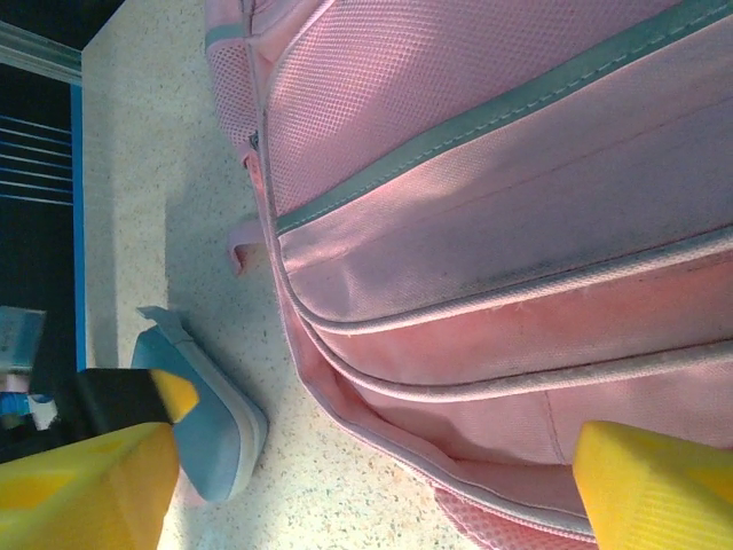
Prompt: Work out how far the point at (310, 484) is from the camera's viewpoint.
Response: Around 12 inches.

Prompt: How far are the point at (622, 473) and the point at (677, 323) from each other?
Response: Around 2 inches.

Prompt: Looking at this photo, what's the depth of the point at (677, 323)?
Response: Around 4 inches.

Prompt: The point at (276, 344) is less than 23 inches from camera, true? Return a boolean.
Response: True

